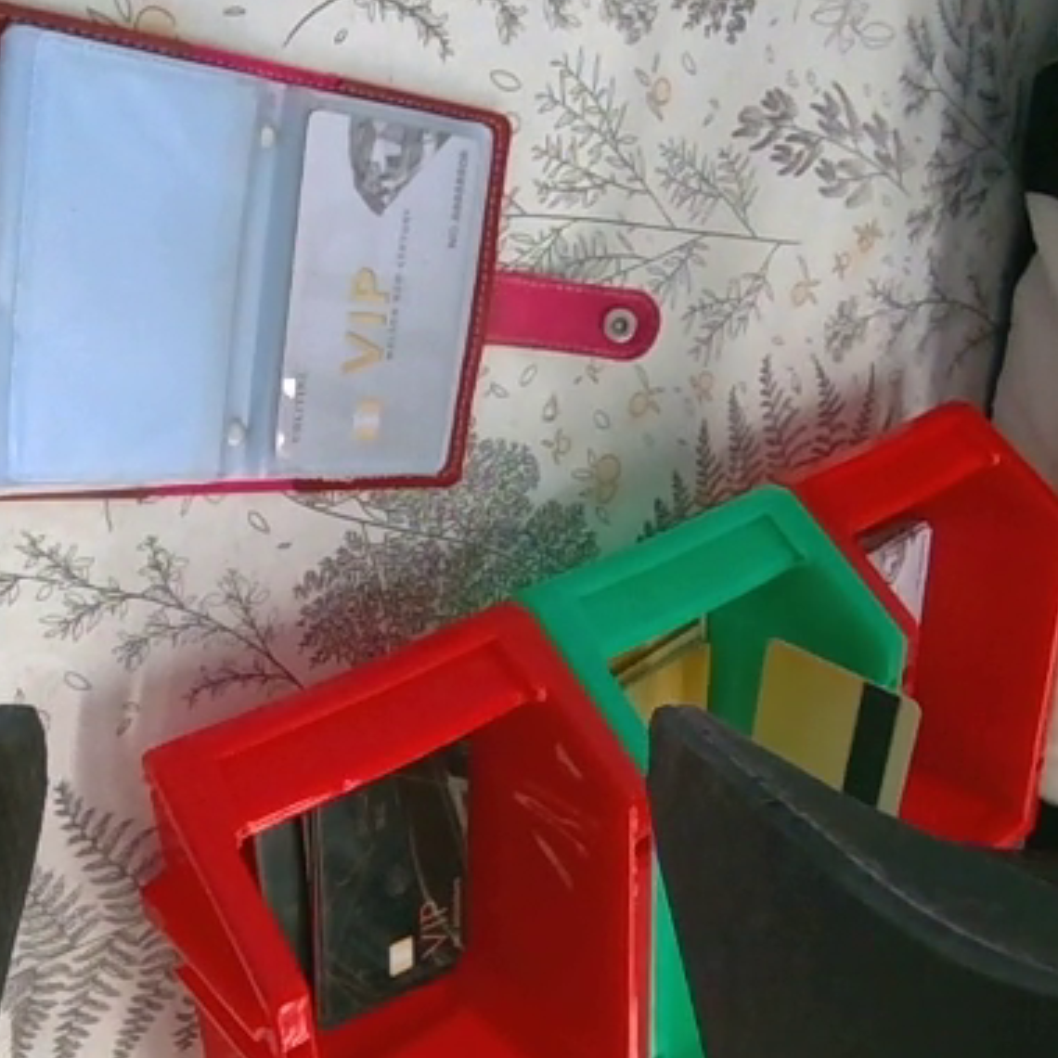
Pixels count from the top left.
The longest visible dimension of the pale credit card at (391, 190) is 9.1 cm.
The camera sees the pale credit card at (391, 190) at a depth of 30.3 cm.
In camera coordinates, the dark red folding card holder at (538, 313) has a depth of 35.1 cm.
